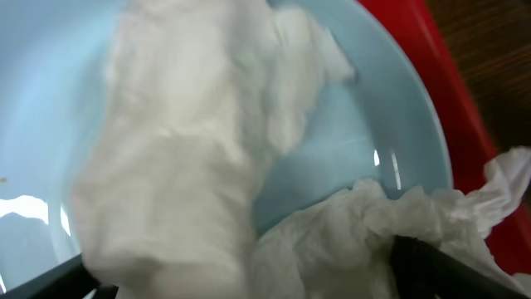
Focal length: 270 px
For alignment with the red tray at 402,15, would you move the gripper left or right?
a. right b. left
a

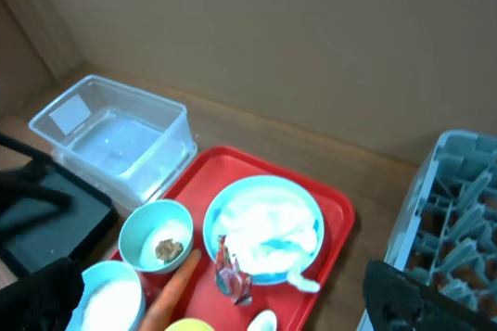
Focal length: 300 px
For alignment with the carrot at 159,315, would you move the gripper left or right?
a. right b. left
b

